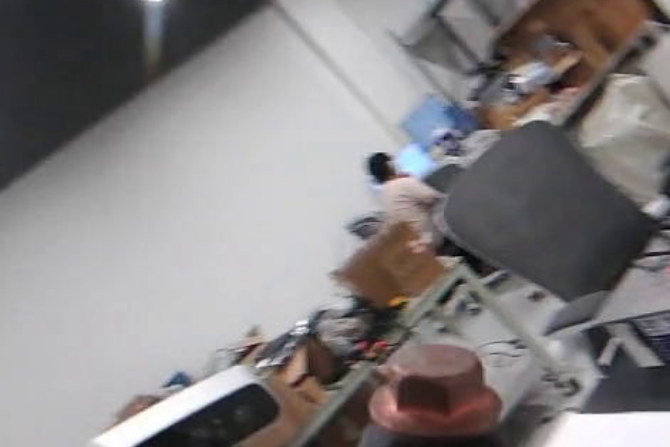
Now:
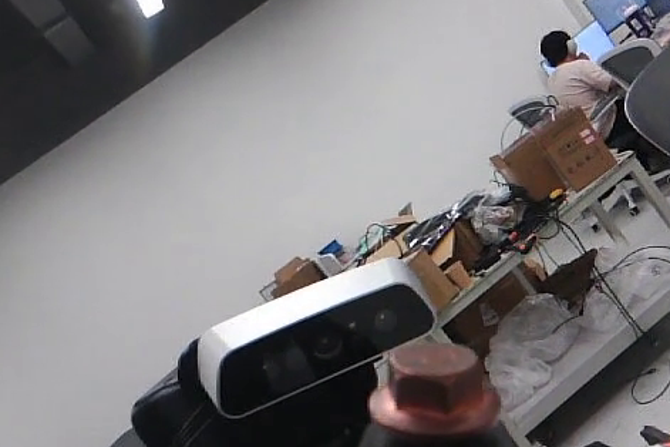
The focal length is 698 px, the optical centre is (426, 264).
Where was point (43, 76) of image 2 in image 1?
out of view
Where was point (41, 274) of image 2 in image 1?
out of view
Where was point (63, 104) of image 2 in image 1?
out of view
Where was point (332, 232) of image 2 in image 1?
[173, 367]
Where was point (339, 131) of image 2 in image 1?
[173, 262]
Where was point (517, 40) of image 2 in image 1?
[344, 163]
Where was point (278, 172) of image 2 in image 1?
[107, 311]
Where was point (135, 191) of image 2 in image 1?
out of view
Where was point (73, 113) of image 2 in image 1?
out of view
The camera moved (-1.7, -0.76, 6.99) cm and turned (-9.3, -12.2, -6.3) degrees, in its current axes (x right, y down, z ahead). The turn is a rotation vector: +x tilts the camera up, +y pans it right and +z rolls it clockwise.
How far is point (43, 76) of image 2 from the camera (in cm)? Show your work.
Same point in image 1: out of view, so can't triangulate
Depth ≈ 325.0 cm
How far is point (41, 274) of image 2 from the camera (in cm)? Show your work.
Same point in image 1: out of view, so can't triangulate
Depth ≈ 320.1 cm
